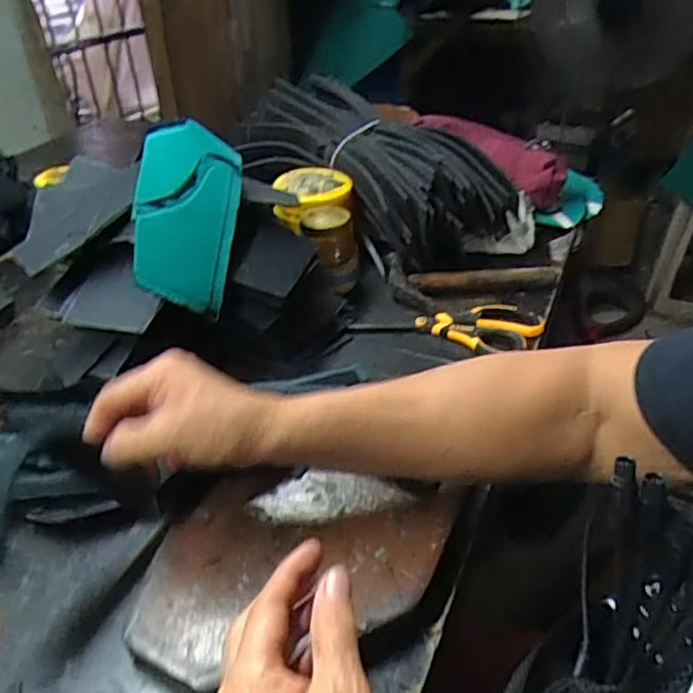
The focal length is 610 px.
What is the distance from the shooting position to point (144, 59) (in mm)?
2136

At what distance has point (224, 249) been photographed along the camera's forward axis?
526 mm

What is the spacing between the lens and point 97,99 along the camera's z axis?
2.294 m

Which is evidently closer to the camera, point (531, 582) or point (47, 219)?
point (47, 219)

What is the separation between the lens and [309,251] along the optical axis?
0.580 meters

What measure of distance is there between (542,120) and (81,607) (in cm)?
196.9

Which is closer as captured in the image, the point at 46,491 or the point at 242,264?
the point at 46,491

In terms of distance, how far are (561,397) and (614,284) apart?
1670mm

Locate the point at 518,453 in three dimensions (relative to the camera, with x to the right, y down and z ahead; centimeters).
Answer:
(10.5, 6.6, 37.3)

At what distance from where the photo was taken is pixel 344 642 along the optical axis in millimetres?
260

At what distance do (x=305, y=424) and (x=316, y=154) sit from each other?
471 millimetres

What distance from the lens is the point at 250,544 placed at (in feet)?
1.315

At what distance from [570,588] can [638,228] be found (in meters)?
1.182

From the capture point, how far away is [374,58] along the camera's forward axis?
1.915m

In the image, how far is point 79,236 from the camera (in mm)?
516

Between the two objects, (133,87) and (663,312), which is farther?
(133,87)

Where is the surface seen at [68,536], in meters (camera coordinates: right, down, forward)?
(-0.196, 0.134, 0.431)

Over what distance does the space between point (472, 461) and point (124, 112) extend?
8.275ft

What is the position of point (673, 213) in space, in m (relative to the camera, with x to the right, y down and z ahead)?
(0.945, -0.385, 1.761)

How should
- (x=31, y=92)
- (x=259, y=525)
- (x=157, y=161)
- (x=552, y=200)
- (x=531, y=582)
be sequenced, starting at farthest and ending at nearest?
1. (x=31, y=92)
2. (x=531, y=582)
3. (x=552, y=200)
4. (x=157, y=161)
5. (x=259, y=525)

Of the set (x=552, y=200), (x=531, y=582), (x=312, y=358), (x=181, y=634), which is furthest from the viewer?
(x=531, y=582)

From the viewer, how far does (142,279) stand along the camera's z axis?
49.6 cm

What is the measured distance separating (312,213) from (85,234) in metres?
0.231
